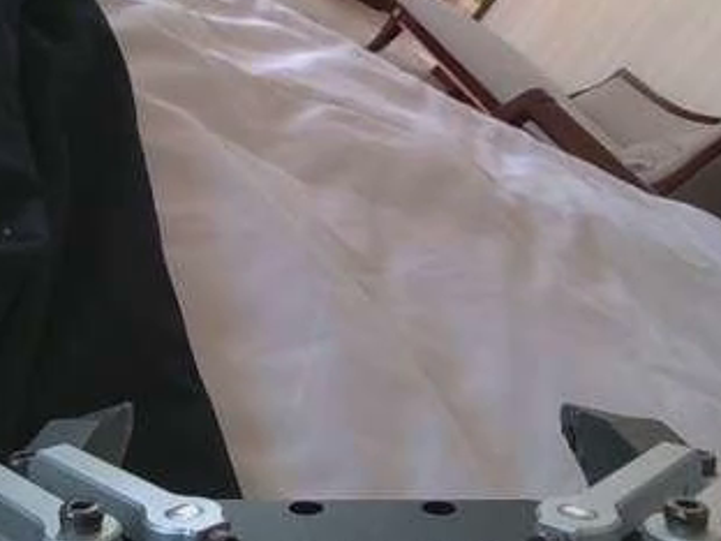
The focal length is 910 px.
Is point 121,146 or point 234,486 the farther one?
point 121,146

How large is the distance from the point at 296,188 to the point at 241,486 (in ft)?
0.825

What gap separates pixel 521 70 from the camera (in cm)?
385.0

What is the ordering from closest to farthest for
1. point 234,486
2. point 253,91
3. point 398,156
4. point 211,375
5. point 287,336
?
point 234,486 < point 211,375 < point 287,336 < point 253,91 < point 398,156

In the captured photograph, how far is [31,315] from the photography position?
0.864ft

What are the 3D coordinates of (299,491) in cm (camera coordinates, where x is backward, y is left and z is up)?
(-30.7, 2.1, -7.4)

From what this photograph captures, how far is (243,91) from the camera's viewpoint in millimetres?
564

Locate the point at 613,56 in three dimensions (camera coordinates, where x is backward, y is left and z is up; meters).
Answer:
(-4.176, -1.158, 0.986)

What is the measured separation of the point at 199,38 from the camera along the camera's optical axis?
589 millimetres

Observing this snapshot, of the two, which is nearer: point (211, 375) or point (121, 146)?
point (211, 375)

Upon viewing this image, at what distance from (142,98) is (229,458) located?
23.1 cm

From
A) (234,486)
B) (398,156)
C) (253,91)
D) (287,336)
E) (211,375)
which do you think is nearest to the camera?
(234,486)

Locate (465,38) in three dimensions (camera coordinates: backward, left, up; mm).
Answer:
(-3935, -455, 1018)

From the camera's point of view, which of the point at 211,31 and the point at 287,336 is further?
the point at 211,31

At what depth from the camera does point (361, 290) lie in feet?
1.529

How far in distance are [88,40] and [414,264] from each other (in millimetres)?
235

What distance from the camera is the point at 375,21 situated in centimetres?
500.5

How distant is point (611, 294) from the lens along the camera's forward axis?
2.437 ft

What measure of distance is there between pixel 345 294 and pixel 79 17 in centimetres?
17.9

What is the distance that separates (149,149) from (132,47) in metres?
0.099

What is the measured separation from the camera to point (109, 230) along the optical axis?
346mm

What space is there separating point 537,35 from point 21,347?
14.829ft

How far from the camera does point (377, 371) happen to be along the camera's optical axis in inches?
15.50
